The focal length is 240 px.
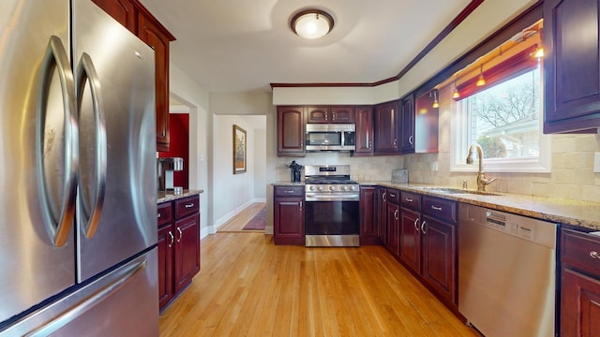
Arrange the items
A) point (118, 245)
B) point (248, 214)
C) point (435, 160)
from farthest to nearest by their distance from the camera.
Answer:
1. point (248, 214)
2. point (435, 160)
3. point (118, 245)

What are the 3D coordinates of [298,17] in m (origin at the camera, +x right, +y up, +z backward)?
(-0.01, 1.28, -2.05)

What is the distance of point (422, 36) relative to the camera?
2.37 metres

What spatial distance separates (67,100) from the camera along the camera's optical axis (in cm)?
68

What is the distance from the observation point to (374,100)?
3.69 metres

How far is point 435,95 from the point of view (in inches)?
116

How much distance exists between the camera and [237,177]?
587 cm

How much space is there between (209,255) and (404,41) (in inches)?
131

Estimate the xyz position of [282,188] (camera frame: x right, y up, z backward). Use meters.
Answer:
(-0.24, -0.28, -3.41)

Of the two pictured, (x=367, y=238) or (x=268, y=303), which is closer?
(x=268, y=303)

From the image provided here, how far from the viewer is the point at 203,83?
12.2 ft

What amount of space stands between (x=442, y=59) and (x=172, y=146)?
182 inches

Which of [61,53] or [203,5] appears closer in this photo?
[61,53]

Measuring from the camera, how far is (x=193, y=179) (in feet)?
12.4

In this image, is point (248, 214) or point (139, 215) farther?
point (248, 214)

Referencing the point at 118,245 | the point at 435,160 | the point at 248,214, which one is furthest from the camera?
the point at 248,214

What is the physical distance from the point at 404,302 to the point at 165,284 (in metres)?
1.90

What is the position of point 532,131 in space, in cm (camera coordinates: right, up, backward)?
(182, 29, -190)

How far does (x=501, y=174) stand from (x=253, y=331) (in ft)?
7.78

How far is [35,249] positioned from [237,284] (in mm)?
1892

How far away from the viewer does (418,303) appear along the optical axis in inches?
78.0

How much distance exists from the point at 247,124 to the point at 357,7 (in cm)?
522

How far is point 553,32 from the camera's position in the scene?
4.20 feet
